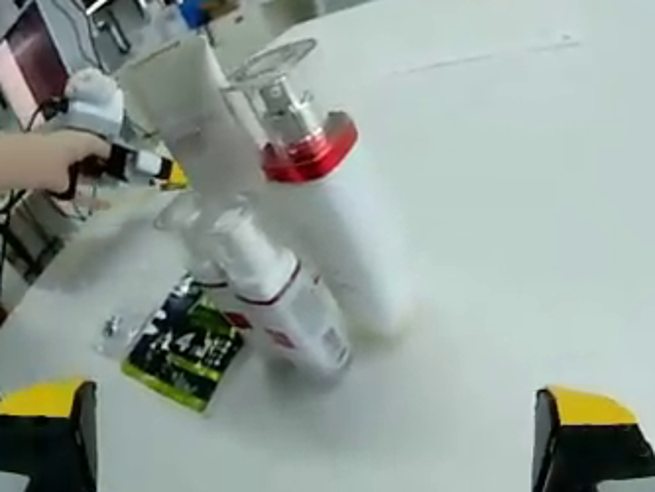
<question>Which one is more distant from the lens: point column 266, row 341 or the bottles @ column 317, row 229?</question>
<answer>point column 266, row 341</answer>
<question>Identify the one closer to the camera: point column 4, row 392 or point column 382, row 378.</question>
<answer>point column 382, row 378</answer>
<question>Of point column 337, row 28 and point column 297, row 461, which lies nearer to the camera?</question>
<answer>point column 297, row 461</answer>
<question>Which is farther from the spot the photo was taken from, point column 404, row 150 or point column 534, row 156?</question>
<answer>point column 404, row 150</answer>
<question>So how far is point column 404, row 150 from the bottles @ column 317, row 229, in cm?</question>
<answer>23.1cm</answer>
